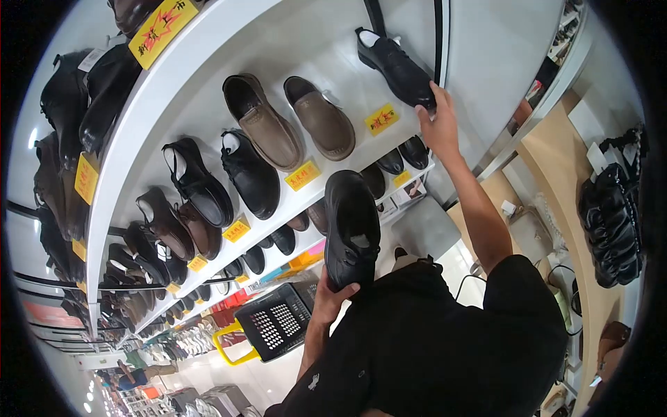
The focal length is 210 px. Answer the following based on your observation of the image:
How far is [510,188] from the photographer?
0.627m

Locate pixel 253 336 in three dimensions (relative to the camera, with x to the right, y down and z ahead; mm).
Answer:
(-508, 844, 1100)

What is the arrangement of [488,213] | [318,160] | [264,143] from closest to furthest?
[488,213], [264,143], [318,160]

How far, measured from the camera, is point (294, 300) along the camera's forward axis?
158.8cm

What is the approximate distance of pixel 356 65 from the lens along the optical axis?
0.492 m

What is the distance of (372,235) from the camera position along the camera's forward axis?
35.9 centimetres

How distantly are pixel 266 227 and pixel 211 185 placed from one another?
0.176 metres

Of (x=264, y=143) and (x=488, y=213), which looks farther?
(x=264, y=143)

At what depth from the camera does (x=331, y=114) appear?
43.7 cm

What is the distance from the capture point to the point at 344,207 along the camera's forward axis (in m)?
0.352

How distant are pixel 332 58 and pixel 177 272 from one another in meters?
0.861

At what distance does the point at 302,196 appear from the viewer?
486 mm

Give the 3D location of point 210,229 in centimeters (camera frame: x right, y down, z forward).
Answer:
(-34.1, 7.0, 52.3)

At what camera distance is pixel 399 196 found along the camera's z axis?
1171mm

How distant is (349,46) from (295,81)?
20.2cm

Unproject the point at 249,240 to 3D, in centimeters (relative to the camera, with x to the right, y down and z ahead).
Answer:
(-22.0, 9.3, 52.7)

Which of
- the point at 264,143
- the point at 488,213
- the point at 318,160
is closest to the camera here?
the point at 488,213

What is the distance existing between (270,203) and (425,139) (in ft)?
1.193

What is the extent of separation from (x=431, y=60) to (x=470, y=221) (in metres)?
0.387

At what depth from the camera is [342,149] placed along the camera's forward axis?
0.423m

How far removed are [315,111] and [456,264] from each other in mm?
1269

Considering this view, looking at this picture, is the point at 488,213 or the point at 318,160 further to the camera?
the point at 318,160
